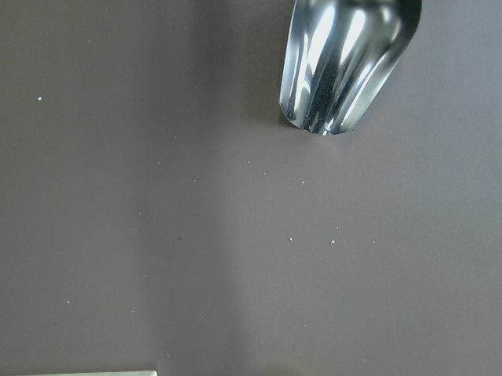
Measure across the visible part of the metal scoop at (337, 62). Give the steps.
Real span ~ 8.8 cm
Edges: (285, 55), (392, 70)
Apparent span = sqrt((392 - 285)**2 + (70 - 55)**2) = 108 px
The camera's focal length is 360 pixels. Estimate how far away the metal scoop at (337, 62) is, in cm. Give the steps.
Distance = focal length * real span / apparent span = 360 * 8.8 / 108 = 29.3 cm
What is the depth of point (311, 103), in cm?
31.5
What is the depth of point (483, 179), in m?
0.332
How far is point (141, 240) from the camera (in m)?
0.352
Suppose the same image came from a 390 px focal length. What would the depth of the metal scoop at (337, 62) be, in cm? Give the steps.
Distance = focal length * real span / apparent span = 390 * 8.8 / 108 = 31.8 cm
